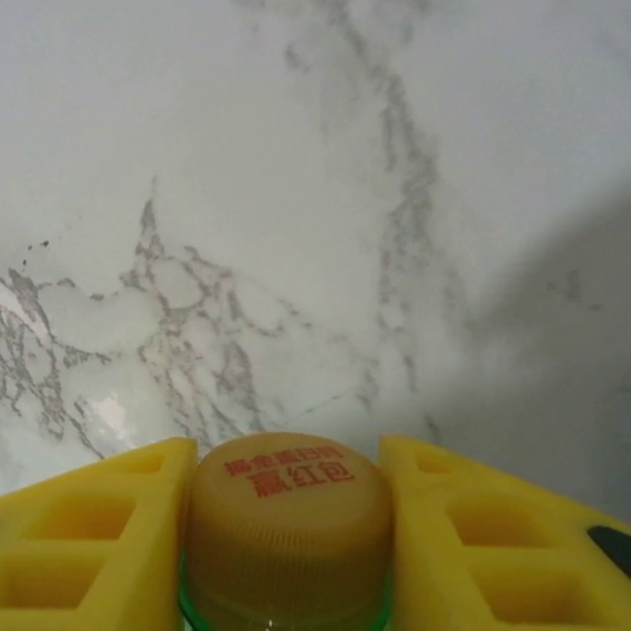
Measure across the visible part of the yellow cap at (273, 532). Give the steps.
True span ≈ 3.0 cm
Opposite edges: (185, 532), (392, 532)
Apparent span = 392 − 185 = 207 px
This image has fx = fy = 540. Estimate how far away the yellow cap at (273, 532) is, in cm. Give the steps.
Distance from the camera = focal length × true span ÷ apparent span = 540 × 3.0 ÷ 207 = 7.8 cm
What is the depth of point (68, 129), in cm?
10.8
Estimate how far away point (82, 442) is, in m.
0.12
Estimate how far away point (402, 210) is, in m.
0.12
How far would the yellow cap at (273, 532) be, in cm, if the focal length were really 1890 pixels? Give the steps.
Distance from the camera = focal length × true span ÷ apparent span = 1890 × 3.0 ÷ 207 = 27.4 cm
